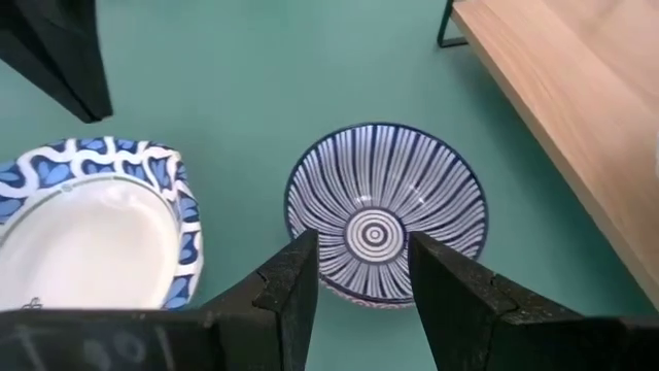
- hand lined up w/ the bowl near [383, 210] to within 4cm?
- No
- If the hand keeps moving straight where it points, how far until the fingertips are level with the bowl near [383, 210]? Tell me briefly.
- About 13.4cm.
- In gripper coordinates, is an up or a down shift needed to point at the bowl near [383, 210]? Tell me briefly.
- It's down in the gripper's frame.
